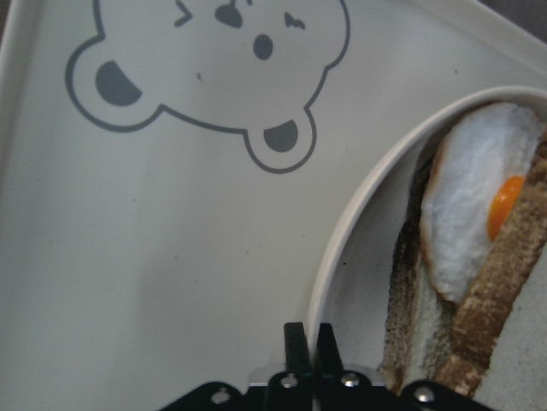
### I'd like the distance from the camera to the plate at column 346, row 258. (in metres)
0.174 metres

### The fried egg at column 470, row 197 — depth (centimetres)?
16.6 centimetres

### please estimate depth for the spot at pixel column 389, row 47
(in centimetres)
20.0 centimetres

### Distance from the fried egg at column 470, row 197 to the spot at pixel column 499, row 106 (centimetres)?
4.1 centimetres

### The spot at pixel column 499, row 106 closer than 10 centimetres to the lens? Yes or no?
no

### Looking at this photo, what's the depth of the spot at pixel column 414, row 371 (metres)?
0.174 metres

